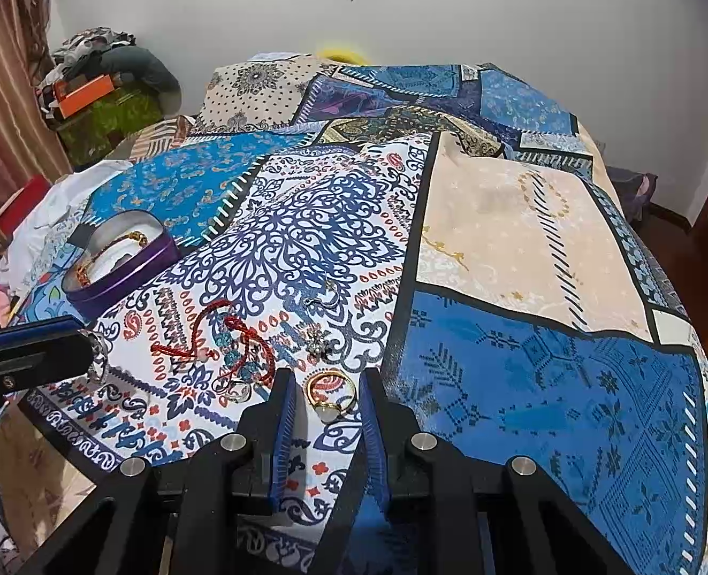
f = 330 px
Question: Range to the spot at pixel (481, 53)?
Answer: 41.1in.

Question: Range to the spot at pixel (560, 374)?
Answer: 5.0in.

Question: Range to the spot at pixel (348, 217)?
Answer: 7.4in.

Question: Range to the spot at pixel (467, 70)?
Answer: 24.2in.

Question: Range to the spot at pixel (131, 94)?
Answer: 45.7in.

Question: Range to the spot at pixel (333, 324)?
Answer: 5.5in.

